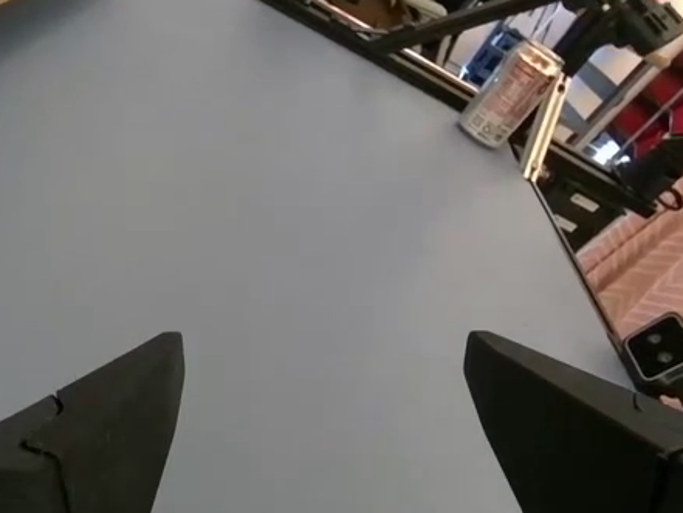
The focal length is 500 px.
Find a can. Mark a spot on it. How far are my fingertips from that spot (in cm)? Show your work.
Where the fingertips would meet: at (325, 355), depth ≈ 11.0 cm
Can: at (513, 92), depth ≈ 59.4 cm
Ahead = object depth - fingertip depth = 59.4 - 11.0 = 48.4 cm
Right of the fingertips ≈ 27.0 cm
Down from the fingertips ≈ -22.8 cm
Total distance = sqrt(ahead^2 + right^2 + down^2) = sqrt(48.4^2 + 27.0^2 + (-22.8)^2) = 59.9 cm
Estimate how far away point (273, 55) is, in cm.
53.7
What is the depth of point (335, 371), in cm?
25.9
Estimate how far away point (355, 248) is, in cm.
34.8
